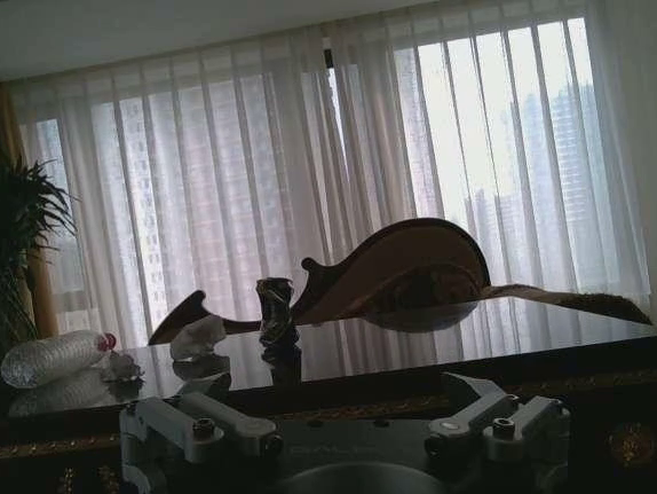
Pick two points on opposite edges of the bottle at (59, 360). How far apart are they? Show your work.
Physical size ≈ 5.5 cm
Opposite edges: (52, 337), (64, 375)
Apparent size = √((64 − 52)² + (375 − 337)²) = 40 px
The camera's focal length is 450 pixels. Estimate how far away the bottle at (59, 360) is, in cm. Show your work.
Distance = focal length × physical size / apparent size = 450 × 5.5 / 40 = 61.9 cm
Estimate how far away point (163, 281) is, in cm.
271.3
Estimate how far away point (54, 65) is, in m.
2.48
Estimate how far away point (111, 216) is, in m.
2.73
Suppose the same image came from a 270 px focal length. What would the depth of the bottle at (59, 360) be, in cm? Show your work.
Distance = focal length × physical size / apparent size = 270 × 5.5 / 40 = 37.1 cm
